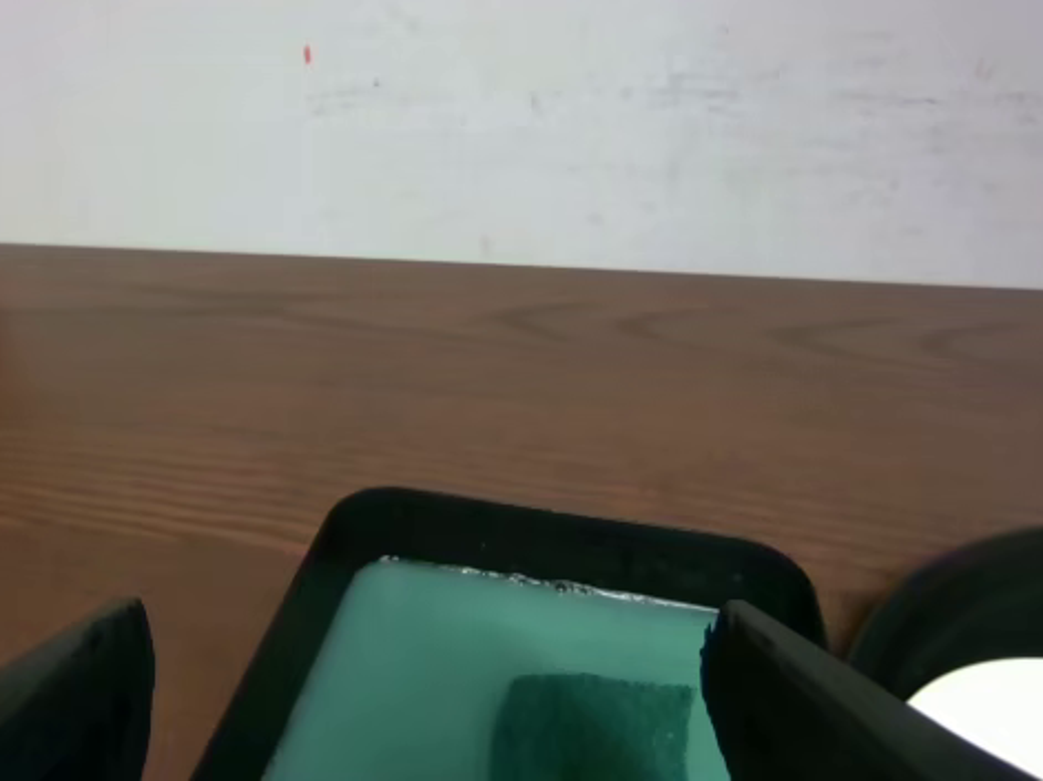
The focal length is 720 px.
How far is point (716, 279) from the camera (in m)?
0.580
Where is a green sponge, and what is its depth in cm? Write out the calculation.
Pixel: (590, 726)
Endpoints: (494, 727), (687, 727)
Apparent size = 687 - 494 = 193 px
Real size: about 6.3 cm
Distance from the camera = focal length * real size / apparent size = 720 * 6.3 / 193 = 23.5 cm
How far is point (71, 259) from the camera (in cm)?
64.1
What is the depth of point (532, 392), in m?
0.446
